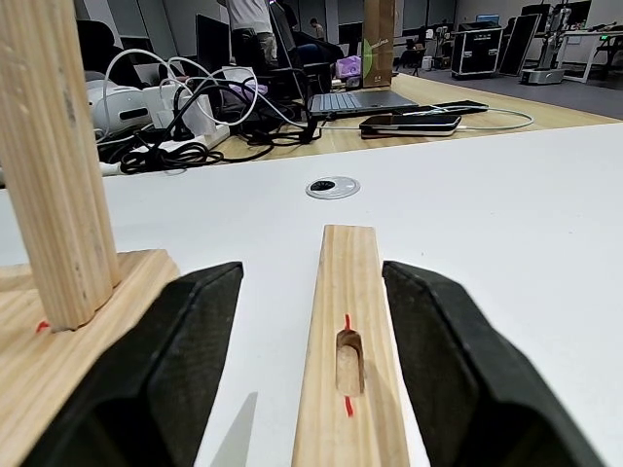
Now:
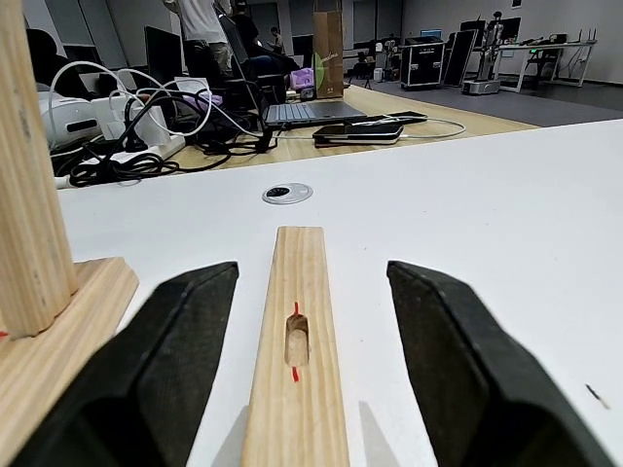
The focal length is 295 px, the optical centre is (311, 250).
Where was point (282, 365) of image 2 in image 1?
[333, 392]
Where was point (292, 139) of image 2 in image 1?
[337, 130]
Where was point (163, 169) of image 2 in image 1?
[208, 159]
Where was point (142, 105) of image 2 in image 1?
[190, 94]
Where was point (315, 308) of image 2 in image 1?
[370, 324]
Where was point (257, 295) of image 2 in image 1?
[300, 299]
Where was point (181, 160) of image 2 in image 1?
[225, 149]
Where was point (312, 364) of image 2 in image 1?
[369, 395]
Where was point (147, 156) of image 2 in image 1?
[193, 145]
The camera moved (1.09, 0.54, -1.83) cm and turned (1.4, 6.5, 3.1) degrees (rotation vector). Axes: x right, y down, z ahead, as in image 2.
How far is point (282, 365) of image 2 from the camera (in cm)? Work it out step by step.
Same point in image 1: (333, 392)
Lens distortion: small
Without the rotation = (333, 392) rotated by (-1.4, -6.5, -3.1) degrees = (307, 400)
Shift in y = 400 − 365 = 35 px
Pixels from centre = 400 − 250 = 150 px
Depth = (focal length × move down − pixels from centre × move ahead) ÷ shift = (295 × 0.54 − 150 × (-1.83)) ÷ 35 = (159.3 − (-274.5)) ÷ 35 = 433.8 ÷ 35 = 12.4 cm
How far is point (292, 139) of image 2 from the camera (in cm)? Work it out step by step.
Same point in image 1: (337, 130)
Lens distortion: small
Without the rotation = (337, 130) rotated by (-1.4, -6.5, -3.1) degrees = (297, 138)
Shift in x = 297 − 292 = 5 px, too small to triangulate
Depth ≈ 60.1 cm
